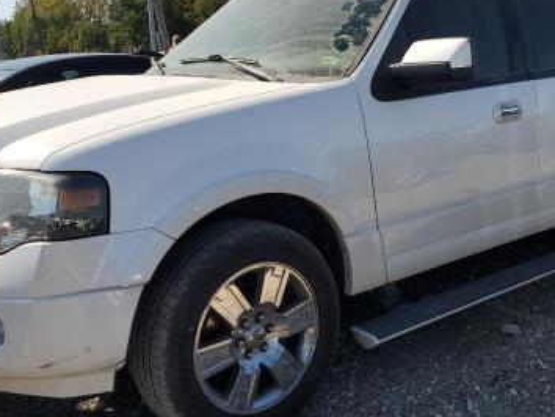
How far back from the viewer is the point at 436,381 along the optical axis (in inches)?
140

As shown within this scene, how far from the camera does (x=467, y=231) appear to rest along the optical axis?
12.3ft

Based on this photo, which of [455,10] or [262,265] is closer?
[262,265]

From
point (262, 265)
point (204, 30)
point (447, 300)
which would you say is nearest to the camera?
point (262, 265)

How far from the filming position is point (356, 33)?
3.51 metres

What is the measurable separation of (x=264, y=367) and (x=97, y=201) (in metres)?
1.00

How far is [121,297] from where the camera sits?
8.87ft

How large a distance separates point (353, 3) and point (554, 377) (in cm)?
199

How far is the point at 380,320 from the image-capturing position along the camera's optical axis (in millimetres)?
3450

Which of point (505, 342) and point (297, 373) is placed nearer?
point (297, 373)

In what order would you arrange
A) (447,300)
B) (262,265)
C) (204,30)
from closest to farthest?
1. (262,265)
2. (447,300)
3. (204,30)

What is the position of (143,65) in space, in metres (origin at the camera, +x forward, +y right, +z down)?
(7.67, -1.32, -1.42)

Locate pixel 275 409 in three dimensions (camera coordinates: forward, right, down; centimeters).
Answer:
(310, -1, 79)

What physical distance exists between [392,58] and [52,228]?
167cm

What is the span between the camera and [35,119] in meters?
3.00

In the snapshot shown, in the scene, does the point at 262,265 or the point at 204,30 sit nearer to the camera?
the point at 262,265

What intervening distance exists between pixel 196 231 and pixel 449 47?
50.9 inches

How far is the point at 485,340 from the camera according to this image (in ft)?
13.0

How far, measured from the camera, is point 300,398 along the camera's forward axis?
318cm

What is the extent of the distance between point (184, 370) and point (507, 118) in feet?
6.62

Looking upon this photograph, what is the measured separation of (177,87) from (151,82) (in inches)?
11.5

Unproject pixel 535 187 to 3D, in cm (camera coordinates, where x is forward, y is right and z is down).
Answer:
(400, 136, -11)

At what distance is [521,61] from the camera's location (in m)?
3.94
